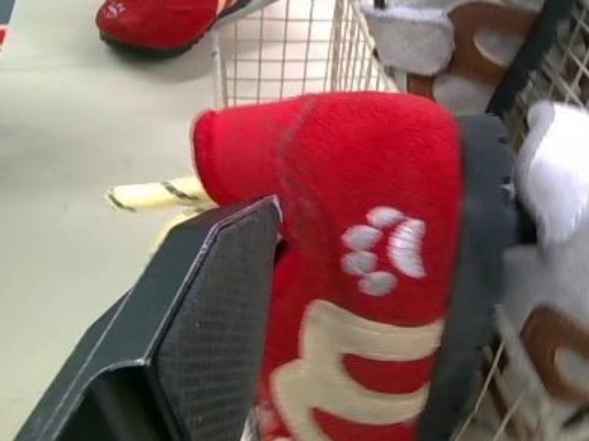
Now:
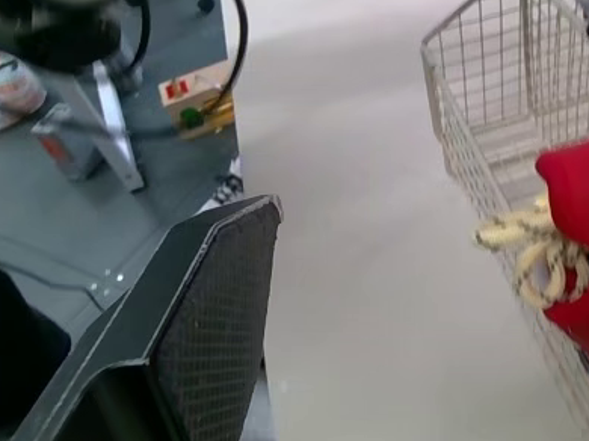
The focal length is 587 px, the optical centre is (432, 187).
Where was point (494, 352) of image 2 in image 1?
hidden
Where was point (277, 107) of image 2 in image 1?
[50, 68]
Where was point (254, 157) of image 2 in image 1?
out of view
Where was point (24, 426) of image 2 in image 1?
on the gripper
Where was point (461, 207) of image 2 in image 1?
hidden
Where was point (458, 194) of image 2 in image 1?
hidden
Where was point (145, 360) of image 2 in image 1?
on the gripper
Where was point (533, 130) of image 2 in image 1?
hidden
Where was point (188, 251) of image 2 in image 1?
on the gripper
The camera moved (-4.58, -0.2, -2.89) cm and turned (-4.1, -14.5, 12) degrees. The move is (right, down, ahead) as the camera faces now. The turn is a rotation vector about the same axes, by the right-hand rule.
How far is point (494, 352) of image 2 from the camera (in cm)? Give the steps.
Match in image 1: hidden, so can't triangulate
Depth ≈ 32.3 cm
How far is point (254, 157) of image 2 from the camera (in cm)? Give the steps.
Match in image 1: out of view, so can't triangulate
Depth ≈ 45.9 cm
